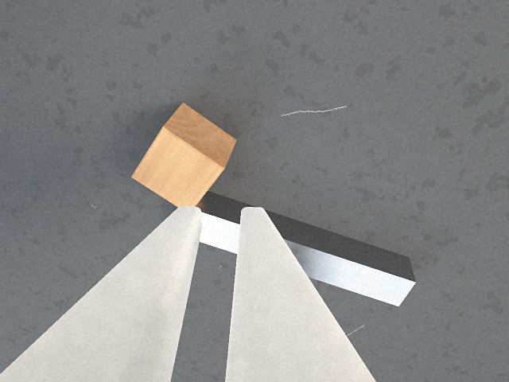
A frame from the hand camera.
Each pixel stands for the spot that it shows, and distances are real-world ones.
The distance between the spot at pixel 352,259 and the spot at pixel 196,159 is 9 centimetres.
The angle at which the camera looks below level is 58 deg.
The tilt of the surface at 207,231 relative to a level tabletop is 0 deg.
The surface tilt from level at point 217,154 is 90 deg.
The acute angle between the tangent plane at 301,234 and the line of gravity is 0 deg.
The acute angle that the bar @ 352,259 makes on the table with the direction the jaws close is 16 deg.
